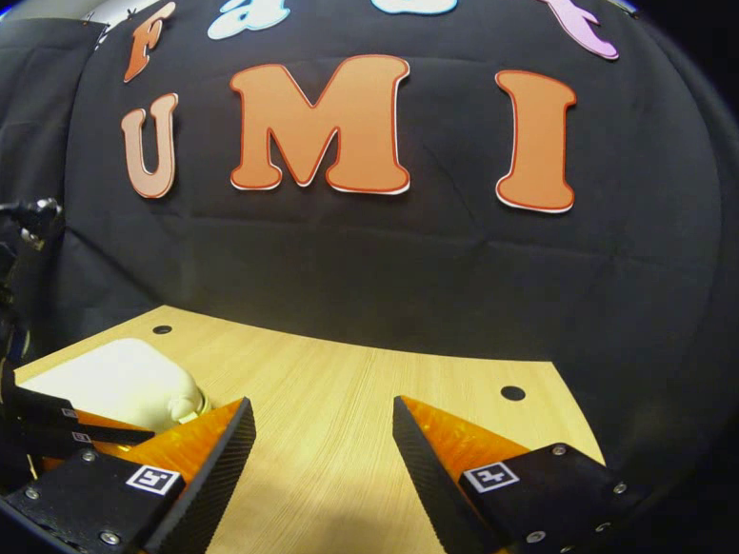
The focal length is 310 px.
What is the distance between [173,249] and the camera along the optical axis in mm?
679

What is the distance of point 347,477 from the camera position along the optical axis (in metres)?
0.328

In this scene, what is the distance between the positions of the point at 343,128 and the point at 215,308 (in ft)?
1.915

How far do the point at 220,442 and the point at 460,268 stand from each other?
0.533 m

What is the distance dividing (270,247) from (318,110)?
336mm

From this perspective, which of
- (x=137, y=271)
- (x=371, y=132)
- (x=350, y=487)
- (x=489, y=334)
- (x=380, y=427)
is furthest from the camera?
(x=137, y=271)

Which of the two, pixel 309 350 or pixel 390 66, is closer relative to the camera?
pixel 390 66

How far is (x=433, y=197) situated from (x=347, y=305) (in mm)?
304

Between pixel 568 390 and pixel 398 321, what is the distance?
423 millimetres

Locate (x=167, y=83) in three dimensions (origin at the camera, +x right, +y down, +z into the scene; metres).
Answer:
(-0.499, -0.585, 0.513)

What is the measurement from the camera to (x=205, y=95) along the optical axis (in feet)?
1.692

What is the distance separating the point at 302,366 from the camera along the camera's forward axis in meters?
0.587

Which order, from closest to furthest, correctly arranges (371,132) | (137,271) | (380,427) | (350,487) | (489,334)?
(350,487) < (380,427) < (371,132) < (489,334) < (137,271)

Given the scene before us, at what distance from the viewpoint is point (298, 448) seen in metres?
0.372

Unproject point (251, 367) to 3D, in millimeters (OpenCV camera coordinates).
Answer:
(-228, 208, 555)

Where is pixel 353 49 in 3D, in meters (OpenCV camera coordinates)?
(-0.006, -0.498, 0.440)

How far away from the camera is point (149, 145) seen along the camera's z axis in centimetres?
57.8

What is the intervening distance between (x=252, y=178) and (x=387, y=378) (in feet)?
1.737

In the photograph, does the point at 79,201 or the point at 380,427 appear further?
the point at 79,201

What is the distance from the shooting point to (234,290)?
688 millimetres

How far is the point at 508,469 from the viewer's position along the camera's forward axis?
7.1 cm

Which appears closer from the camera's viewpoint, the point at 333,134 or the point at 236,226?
the point at 333,134

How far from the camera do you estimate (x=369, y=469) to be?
34.5 centimetres
